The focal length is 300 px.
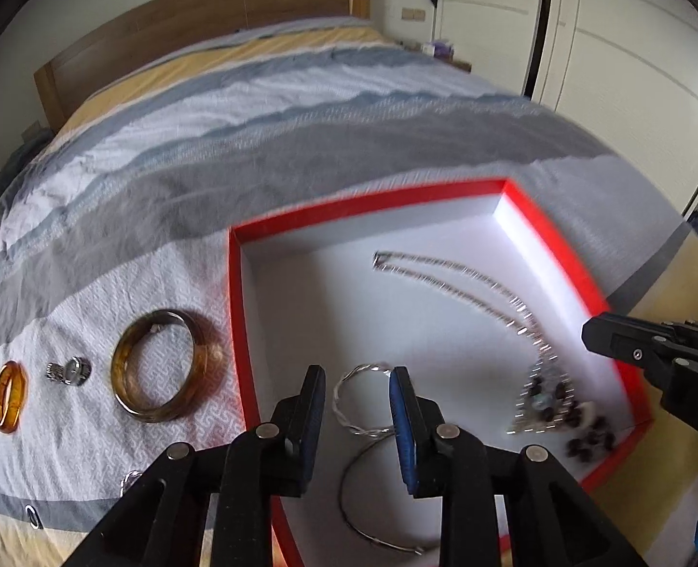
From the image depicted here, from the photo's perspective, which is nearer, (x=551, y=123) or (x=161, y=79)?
(x=551, y=123)

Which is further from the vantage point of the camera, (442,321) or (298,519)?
(442,321)

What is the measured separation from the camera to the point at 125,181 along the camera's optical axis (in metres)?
0.297

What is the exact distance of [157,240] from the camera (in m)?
0.217

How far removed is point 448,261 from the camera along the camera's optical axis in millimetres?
200

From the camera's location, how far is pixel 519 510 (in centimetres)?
4.6

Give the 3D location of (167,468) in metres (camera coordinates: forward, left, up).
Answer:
(0.058, 0.050, -0.049)

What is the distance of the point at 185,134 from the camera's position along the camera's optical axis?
14.68 inches

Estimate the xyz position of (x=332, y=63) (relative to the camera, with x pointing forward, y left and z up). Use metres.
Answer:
(0.653, 0.050, 0.608)

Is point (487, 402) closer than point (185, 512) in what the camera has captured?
No

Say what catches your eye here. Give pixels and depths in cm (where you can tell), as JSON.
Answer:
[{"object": "bedspread", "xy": [205, 162], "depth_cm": 30.0}, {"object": "brown bangle", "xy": [167, 365]}, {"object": "twisted bangle", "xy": [360, 401]}, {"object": "red box", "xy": [235, 317], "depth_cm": 14.1}]

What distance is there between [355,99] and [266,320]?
0.405 metres

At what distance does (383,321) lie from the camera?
6.90 inches

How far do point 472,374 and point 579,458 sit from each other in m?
0.090

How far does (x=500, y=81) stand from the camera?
3.801 ft

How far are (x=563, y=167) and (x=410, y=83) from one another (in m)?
0.371

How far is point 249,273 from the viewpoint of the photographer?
184 mm

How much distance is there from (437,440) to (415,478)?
1.3 centimetres
